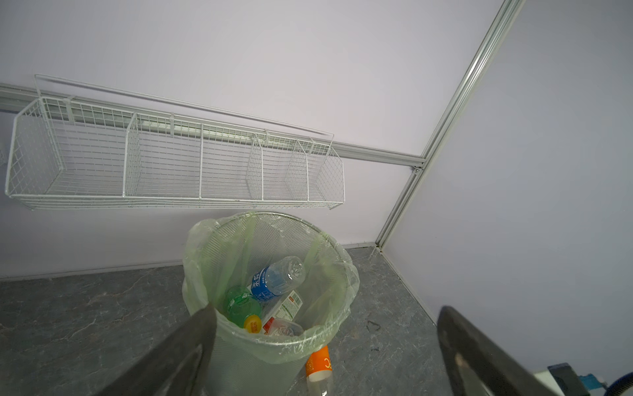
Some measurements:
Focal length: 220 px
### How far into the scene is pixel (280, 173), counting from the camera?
Looks like 64.8 cm.

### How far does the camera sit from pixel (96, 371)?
The camera is 41.2 cm from pixel (96, 371).

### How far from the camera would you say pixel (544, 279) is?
I'd say 57.6 cm.

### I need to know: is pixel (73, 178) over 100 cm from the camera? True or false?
False.

